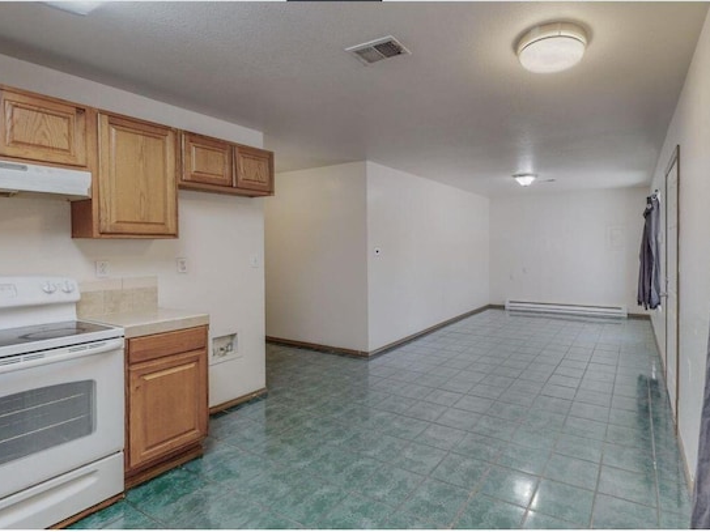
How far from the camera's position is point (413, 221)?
6.12m

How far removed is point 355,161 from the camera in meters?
5.07

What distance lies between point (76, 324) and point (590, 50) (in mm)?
3259

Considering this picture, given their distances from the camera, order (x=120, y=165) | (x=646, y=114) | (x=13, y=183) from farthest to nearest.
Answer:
(x=646, y=114) → (x=120, y=165) → (x=13, y=183)

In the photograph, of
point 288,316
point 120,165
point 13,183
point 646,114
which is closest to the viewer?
point 13,183

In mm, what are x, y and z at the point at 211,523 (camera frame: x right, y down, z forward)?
(-715, 1283, 2098)

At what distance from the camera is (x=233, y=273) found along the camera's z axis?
3.70 metres

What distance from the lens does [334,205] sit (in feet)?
17.5

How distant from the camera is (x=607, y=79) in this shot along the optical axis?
2.62 meters

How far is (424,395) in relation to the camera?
3.82 m

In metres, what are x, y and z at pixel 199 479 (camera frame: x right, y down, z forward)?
(-0.92, 1.27, 2.51)

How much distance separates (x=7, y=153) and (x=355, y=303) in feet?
12.1

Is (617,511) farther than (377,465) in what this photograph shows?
No

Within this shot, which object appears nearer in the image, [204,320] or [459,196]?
[204,320]

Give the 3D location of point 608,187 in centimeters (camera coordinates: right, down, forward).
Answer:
(458, -142, 744)

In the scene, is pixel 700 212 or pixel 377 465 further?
pixel 377 465

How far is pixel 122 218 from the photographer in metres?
2.63

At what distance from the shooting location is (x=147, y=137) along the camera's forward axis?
2.76 m

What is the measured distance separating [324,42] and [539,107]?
1.85 m

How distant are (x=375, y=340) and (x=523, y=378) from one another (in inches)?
70.1

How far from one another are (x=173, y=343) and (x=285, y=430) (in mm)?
1122

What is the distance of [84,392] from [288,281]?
369 cm

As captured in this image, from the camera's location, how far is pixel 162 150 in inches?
112
